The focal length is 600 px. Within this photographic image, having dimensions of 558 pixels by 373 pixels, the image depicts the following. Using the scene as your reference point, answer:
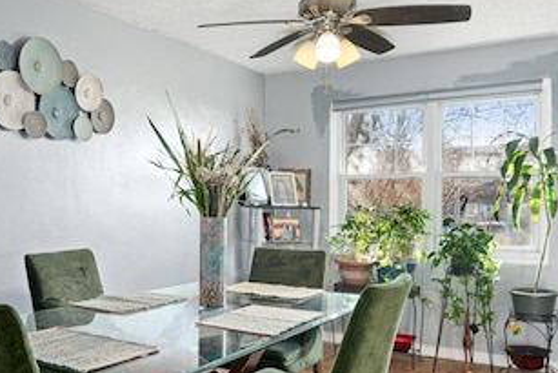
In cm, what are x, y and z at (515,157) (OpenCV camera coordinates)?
(145, -17, 395)

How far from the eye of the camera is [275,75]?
5300 mm

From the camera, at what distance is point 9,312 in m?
1.30

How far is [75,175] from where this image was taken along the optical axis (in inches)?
130

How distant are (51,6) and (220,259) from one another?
1.79 meters

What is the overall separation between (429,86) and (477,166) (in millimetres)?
692

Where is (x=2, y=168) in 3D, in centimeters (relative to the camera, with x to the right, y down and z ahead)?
(-139, -9, 286)

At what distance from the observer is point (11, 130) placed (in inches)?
115

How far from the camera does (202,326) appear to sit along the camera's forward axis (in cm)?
204

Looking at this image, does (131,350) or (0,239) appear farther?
(0,239)

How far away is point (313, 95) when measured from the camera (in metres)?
5.14

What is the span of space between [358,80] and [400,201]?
1013 millimetres

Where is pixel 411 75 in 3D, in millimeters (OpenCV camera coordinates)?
(983, -834, 4759)

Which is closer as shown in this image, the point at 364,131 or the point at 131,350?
the point at 131,350

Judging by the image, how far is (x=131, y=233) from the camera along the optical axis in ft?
12.1

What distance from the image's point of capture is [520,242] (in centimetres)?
448

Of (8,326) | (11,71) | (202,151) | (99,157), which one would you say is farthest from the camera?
(99,157)

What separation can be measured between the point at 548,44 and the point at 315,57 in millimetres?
2320

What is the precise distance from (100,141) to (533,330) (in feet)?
10.4

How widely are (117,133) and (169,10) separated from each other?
795mm

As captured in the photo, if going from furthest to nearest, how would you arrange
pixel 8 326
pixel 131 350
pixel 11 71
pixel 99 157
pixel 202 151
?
pixel 99 157 > pixel 11 71 > pixel 202 151 > pixel 131 350 > pixel 8 326

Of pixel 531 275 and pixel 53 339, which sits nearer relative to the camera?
pixel 53 339

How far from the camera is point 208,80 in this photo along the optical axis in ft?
14.8
